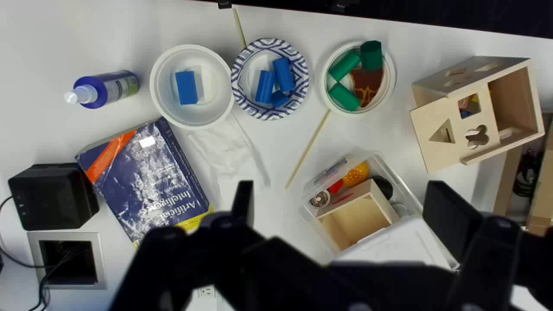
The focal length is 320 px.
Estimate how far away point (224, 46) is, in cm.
61.8
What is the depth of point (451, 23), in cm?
132.3
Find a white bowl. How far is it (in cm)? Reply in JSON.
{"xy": [192, 57], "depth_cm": 60.6}
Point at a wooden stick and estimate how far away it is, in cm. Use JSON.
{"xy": [325, 117], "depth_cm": 67.4}
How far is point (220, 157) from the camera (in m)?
0.688
